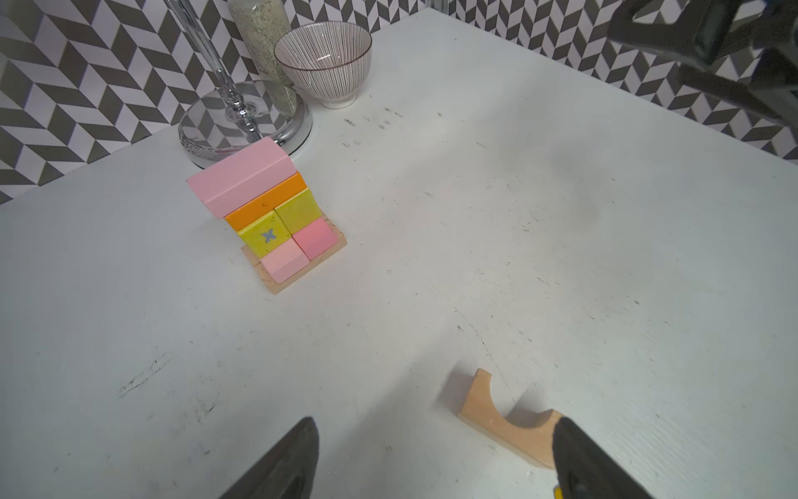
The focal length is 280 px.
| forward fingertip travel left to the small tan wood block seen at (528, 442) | 4.2 centimeters. |
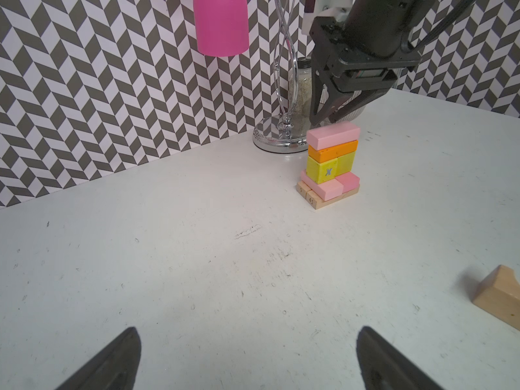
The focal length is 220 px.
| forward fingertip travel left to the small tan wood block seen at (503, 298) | 7.0 centimeters. |
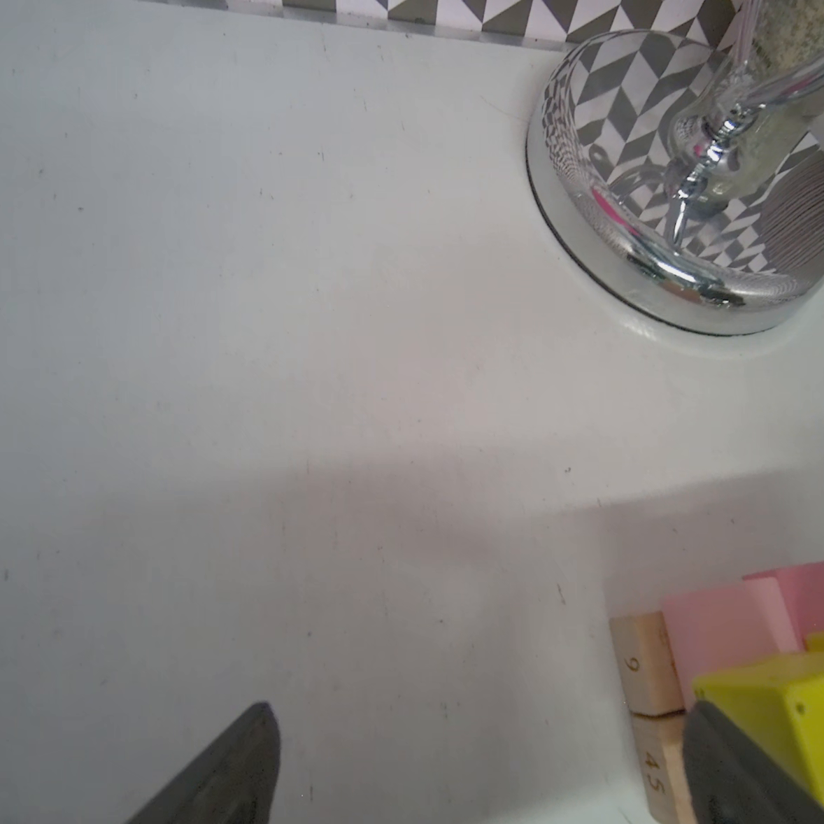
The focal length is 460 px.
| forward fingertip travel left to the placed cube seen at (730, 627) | 3.1 centimeters. |
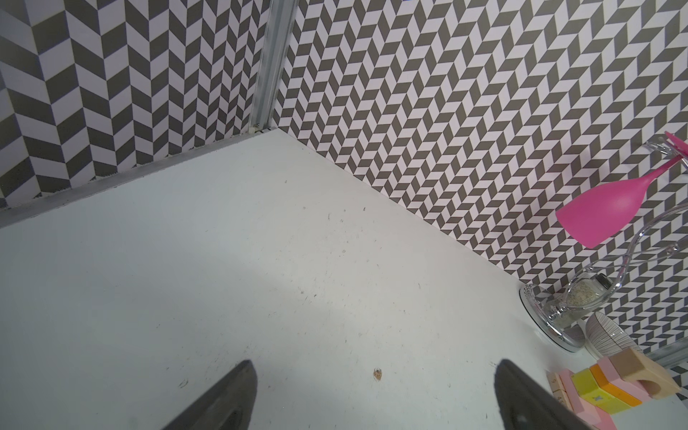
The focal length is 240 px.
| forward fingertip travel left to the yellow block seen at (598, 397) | 14.3 centimeters. |
